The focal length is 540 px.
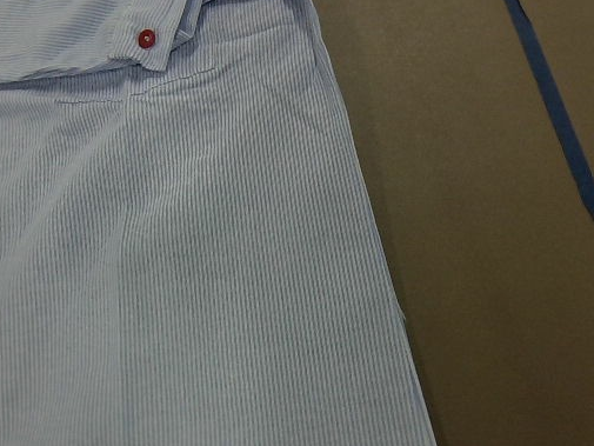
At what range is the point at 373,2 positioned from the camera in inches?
14.28

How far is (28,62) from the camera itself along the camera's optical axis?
382mm

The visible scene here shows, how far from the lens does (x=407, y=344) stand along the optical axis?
28.5cm

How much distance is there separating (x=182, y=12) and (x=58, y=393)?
259mm

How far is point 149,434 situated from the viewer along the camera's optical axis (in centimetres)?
28.8

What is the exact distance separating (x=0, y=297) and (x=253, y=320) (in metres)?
0.16

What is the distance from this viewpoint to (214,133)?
34.9 cm

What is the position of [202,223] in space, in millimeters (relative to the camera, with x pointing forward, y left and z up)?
(324, 56, 0)

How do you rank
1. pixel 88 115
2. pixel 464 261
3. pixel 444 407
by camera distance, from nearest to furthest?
pixel 444 407 → pixel 464 261 → pixel 88 115

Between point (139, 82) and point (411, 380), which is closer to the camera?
point (411, 380)

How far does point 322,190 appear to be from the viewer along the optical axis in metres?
0.32

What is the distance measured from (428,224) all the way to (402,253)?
0.02 metres

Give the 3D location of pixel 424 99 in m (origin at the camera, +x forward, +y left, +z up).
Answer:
(0.334, -0.077, 0.075)

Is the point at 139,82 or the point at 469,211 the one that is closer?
the point at 469,211

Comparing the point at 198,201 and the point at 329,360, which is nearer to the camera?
the point at 329,360

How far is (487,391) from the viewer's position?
27.4 centimetres

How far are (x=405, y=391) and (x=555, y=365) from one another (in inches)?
2.95

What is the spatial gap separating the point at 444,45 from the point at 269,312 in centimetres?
19.7

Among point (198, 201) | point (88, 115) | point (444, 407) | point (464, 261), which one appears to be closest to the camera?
point (444, 407)

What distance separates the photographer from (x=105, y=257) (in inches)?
12.85

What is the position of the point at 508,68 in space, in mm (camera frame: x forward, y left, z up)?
(333, -127, 92)

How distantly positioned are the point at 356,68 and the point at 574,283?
0.18 metres

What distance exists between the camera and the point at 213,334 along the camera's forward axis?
30.2 centimetres
